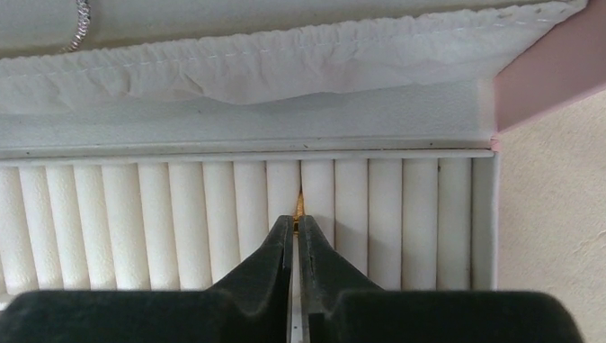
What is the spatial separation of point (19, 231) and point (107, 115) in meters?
0.076

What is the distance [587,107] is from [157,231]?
0.222m

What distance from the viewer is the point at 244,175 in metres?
0.156

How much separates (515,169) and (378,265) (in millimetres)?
109

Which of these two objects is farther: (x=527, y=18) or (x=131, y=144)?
(x=131, y=144)

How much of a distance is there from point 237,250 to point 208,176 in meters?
0.033

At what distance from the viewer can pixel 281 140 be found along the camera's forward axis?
0.141m

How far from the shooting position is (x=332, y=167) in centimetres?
15.3

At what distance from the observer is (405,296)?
0.034 meters

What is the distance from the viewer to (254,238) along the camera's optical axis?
159 mm

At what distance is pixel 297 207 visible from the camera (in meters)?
0.157

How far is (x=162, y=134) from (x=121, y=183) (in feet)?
0.112

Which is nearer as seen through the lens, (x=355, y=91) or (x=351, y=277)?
(x=351, y=277)

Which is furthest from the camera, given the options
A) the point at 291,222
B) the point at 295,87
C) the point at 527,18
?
the point at 291,222

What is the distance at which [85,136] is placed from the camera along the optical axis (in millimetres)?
146

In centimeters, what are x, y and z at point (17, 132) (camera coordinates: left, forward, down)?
(11.0, 14.8, -1.5)

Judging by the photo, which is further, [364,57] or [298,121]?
[298,121]

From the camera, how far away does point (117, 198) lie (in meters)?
0.161

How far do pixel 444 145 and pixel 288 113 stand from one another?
0.182 feet

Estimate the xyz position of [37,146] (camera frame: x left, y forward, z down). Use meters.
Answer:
(0.103, 0.150, -0.010)

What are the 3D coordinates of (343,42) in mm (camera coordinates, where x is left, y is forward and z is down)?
(-9, 92, -30)

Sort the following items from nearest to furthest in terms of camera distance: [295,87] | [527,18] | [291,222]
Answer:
1. [527,18]
2. [295,87]
3. [291,222]

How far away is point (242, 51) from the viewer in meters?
0.095
